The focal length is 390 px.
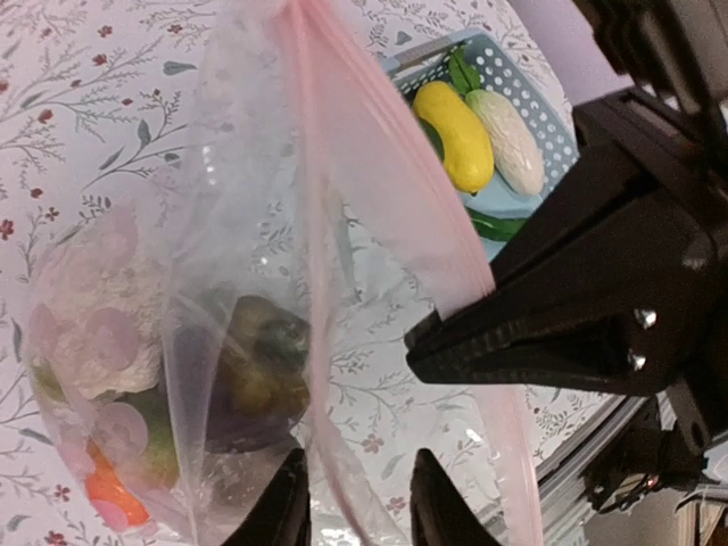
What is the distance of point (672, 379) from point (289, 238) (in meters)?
0.272

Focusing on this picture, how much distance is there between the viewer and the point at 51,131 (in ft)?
0.805

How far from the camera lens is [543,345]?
91 mm

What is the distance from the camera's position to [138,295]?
248 millimetres

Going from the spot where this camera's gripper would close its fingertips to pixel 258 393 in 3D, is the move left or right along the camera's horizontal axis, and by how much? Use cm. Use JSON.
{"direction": "left", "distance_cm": 7.5}

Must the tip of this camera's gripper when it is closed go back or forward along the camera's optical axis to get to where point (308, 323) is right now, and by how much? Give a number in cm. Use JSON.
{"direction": "forward", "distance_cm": 20.3}

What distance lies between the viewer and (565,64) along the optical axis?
1.756 ft

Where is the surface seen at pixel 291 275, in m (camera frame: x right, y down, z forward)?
(-0.054, 0.007, 0.299)

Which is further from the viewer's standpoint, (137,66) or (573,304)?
(137,66)

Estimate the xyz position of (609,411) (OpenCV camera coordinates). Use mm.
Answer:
(320, 185, 407)

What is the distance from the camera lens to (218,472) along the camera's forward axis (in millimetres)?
243

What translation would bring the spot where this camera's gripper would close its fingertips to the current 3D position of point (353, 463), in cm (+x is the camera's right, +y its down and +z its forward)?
(-0.6, 10.5, 19.2)

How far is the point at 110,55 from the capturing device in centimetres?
27.5

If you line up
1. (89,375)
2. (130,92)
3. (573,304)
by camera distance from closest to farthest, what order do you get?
(573,304) → (89,375) → (130,92)

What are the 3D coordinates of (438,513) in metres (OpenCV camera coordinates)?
(0.015, 0.048, 0.065)

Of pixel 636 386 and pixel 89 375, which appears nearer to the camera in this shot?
pixel 636 386

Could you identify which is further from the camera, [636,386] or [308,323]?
[308,323]

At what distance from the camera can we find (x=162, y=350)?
0.247 metres

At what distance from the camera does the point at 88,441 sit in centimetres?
21.0

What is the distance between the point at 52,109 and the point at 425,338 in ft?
1.180

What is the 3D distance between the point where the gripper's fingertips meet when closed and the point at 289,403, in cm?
19.7

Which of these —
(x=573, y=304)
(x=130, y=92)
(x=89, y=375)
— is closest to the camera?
(x=573, y=304)

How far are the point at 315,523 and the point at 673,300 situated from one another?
296 mm

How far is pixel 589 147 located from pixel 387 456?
11.23 inches

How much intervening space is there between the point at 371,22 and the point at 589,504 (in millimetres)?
645

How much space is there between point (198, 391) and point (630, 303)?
26.7 centimetres

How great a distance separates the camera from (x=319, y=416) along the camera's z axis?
0.930ft
